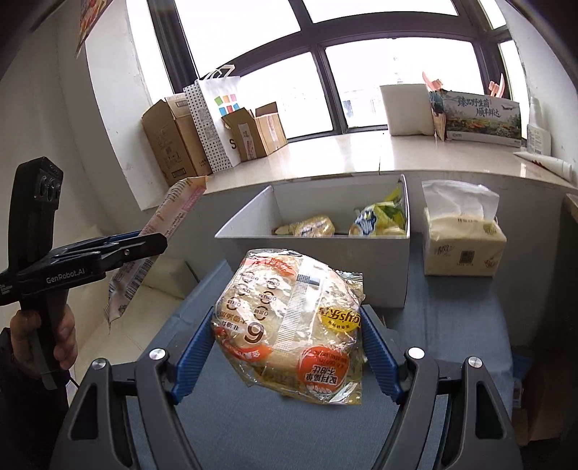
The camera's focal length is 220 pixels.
**Question:** Q: distance between pixel [356, 280] and the bun near [289, 325]?
A. 6.1 cm
B. 3.5 cm
C. 2.0 cm
**Answer:** A. 6.1 cm

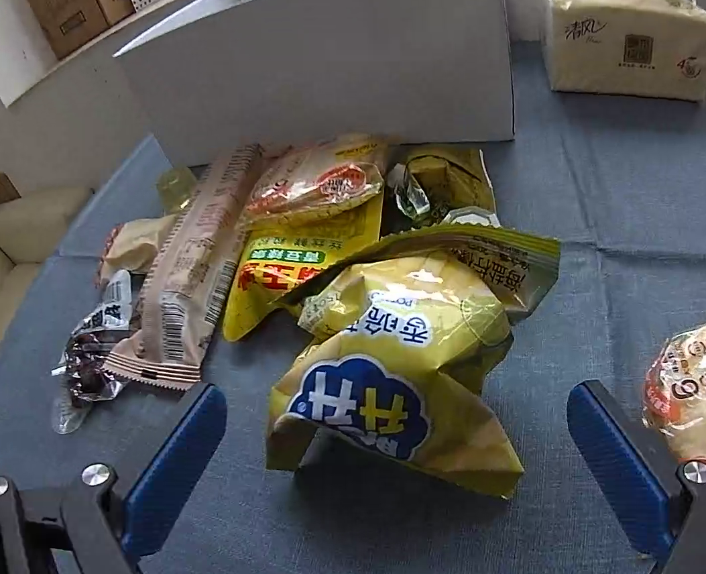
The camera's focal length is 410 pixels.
**Question:** Q: distance between the tissue pack near [627, 39] and the yellow chip bag near [401, 373]?
A. 28.2 cm
B. 58.7 cm
**Answer:** A. 28.2 cm

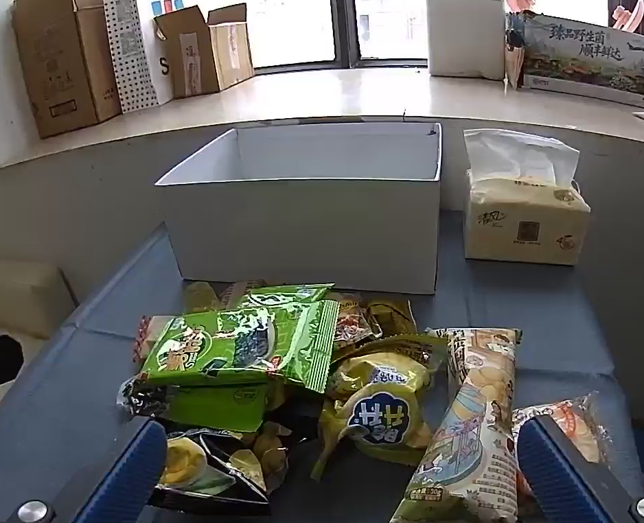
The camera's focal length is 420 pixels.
**Question:** Q: distance between the yellow round packet near [386, 415] and the tissue pack near [527, 219]?
A. 54.5 cm
B. 7.7 cm
C. 14.7 cm
D. 28.3 cm
**Answer:** D. 28.3 cm

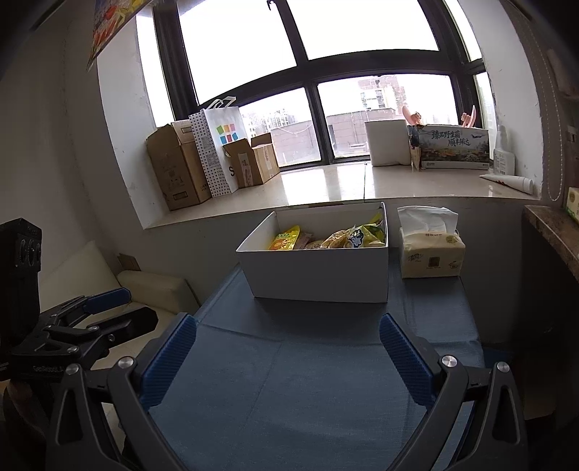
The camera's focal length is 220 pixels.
**Question:** Q: distance between pixel [309, 143] and the cream cushion near [156, 291]?
A. 226.5 cm
B. 103.8 cm
**Answer:** B. 103.8 cm

